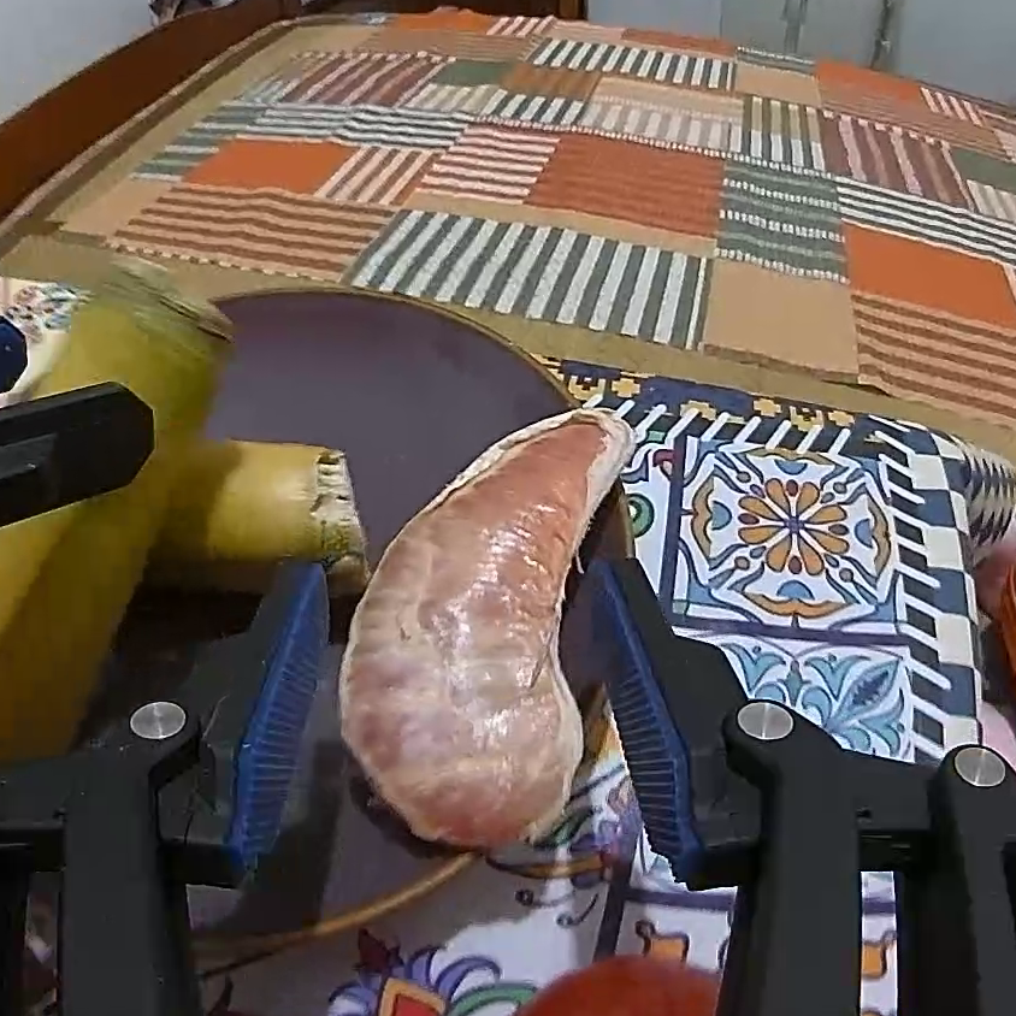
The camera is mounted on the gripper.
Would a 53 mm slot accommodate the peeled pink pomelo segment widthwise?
yes
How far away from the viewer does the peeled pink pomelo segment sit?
133 mm
